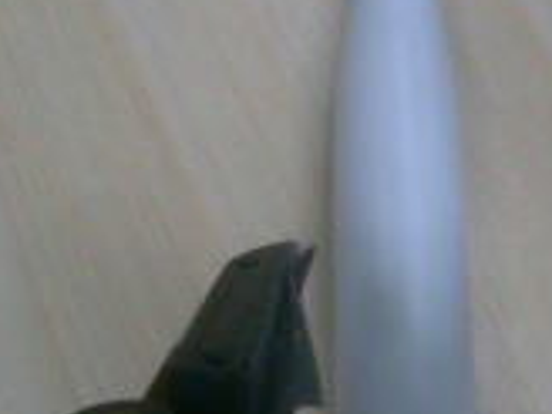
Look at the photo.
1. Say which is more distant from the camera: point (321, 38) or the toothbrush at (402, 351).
Of point (321, 38) and the toothbrush at (402, 351), the one sitting further away is point (321, 38).
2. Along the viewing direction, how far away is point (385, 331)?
The z-distance from the camera to point (385, 331) is 12.9 centimetres.
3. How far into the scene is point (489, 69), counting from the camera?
Point (489, 69) is at a depth of 15.4 centimetres.
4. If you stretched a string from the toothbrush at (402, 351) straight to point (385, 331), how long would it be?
A string stretched from the toothbrush at (402, 351) to point (385, 331) would measure 0.5 centimetres.
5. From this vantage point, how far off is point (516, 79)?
The camera is separated from point (516, 79) by 15.4 centimetres.
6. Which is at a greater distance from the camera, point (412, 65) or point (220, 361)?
Of point (412, 65) and point (220, 361), the one with the larger depth is point (412, 65).
